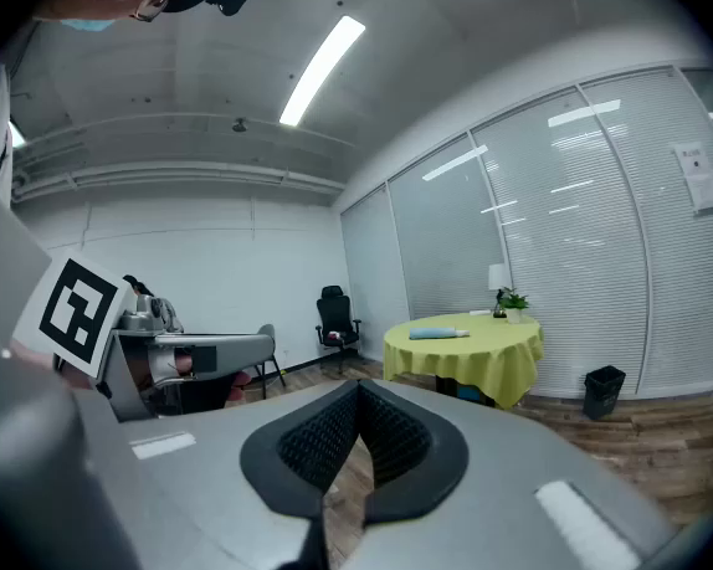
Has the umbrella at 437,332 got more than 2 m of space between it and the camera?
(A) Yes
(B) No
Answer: (B) No
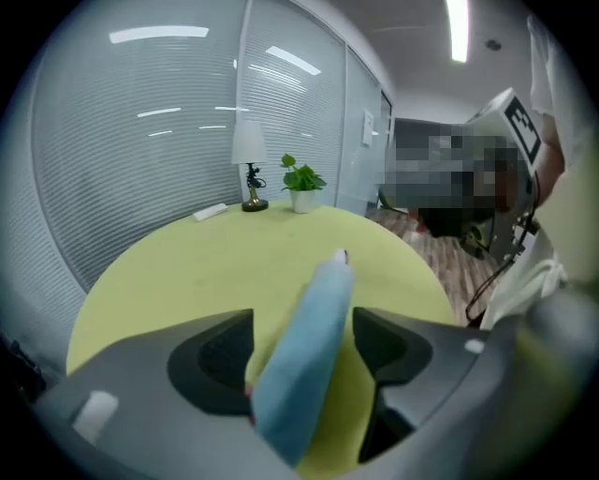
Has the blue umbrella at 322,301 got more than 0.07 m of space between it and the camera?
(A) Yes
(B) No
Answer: (A) Yes
